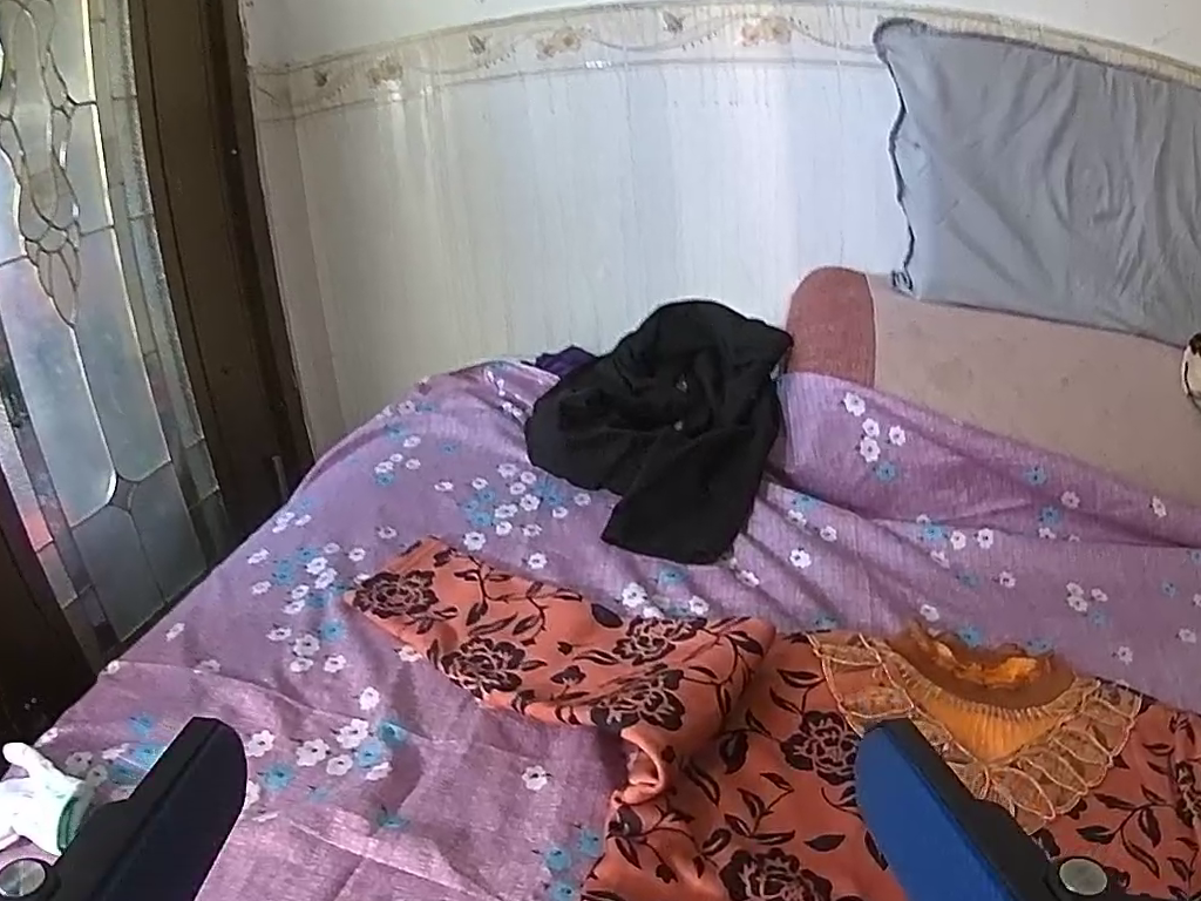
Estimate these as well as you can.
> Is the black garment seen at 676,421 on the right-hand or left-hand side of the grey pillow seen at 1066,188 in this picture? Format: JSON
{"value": "left"}
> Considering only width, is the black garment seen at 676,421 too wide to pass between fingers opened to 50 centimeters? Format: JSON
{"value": false}
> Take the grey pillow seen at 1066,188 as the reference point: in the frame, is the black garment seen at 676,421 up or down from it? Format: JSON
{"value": "down"}
